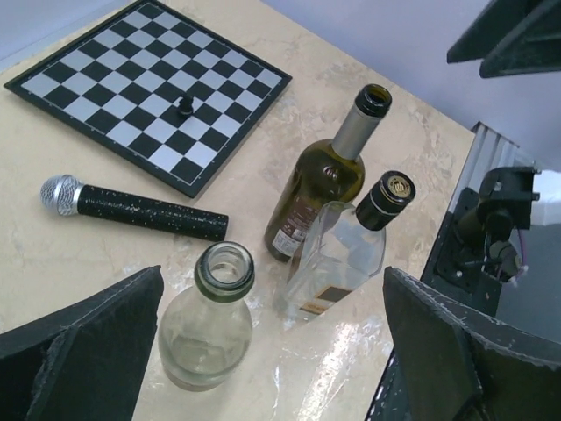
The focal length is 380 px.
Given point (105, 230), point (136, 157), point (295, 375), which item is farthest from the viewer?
point (136, 157)

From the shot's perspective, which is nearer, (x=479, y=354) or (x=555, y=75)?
(x=479, y=354)

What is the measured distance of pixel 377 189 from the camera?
27.7 cm

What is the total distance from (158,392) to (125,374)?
35.0 cm

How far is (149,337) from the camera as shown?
5.30 inches

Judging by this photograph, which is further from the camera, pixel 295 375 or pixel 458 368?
pixel 295 375

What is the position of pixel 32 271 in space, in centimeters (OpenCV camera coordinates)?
(-29.2, 7.2, 44.9)

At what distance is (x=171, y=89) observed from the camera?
608mm

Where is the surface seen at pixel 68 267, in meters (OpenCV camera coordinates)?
(-0.256, 0.069, 0.460)

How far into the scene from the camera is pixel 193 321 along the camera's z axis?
257mm

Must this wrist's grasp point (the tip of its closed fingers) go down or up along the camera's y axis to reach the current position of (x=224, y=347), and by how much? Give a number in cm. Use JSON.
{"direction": "down", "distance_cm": 7.7}

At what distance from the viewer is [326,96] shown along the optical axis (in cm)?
71.8

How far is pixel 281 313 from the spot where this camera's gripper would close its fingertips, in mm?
362

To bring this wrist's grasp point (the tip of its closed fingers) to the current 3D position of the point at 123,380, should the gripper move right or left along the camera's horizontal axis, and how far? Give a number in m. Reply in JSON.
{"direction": "left", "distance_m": 0.044}

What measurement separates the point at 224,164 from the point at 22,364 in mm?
527

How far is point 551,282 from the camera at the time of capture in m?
0.613

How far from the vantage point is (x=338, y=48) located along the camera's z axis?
809mm

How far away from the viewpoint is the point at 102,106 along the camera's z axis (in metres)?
0.563

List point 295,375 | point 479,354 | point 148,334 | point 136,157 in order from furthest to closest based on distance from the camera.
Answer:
point 136,157 → point 295,375 → point 148,334 → point 479,354

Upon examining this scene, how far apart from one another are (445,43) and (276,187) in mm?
441

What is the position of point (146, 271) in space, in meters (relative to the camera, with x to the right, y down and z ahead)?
(-0.048, 0.022, 0.136)

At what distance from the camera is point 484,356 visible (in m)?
0.070

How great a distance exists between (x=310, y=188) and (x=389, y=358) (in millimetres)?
277

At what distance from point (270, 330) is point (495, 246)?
371 millimetres

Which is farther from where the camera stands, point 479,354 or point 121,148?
point 121,148

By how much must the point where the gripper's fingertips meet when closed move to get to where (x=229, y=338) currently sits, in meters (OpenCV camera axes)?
(-0.034, 0.067, 0.126)

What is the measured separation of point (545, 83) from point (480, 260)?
35.8 centimetres
